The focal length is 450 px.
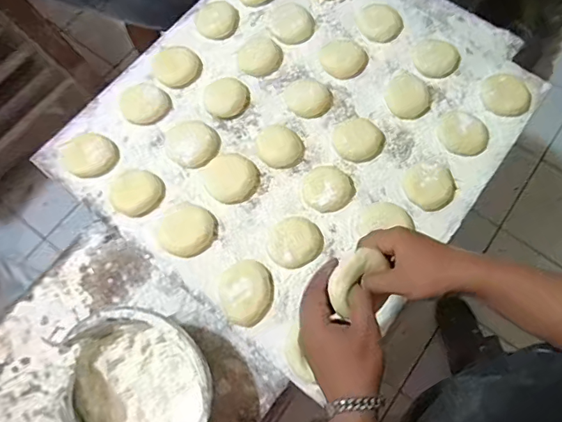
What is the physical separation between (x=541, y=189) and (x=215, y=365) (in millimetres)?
1331

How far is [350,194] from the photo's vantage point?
648mm

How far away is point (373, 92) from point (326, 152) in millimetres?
128

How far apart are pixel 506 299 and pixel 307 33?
528 mm

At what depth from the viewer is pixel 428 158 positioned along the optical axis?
652 mm

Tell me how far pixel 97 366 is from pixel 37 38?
1.22 m

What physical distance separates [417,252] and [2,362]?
0.62m

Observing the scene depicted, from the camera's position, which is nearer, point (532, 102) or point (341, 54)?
point (532, 102)

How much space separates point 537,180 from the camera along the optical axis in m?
1.49

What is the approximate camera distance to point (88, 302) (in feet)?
2.43

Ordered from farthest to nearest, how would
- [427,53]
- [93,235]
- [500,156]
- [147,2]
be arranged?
[147,2], [93,235], [427,53], [500,156]

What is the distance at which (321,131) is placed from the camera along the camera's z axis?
0.69 meters

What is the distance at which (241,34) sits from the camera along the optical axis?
0.77 meters

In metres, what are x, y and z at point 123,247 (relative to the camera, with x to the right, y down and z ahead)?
(-0.233, 0.053, 0.755)

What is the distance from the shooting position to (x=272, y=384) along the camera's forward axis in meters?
0.66

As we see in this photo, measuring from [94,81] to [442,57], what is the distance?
138.9cm

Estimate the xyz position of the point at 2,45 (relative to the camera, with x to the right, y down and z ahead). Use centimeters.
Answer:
(-85.9, -52.8, 157.5)

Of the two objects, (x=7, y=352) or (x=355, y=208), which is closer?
(x=355, y=208)

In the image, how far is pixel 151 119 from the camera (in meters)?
0.75

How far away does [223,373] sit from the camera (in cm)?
68.3

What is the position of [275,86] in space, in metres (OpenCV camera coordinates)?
(-0.006, -0.204, 0.739)

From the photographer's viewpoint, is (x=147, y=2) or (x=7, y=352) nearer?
(x=7, y=352)

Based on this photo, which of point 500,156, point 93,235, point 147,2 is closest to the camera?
point 500,156
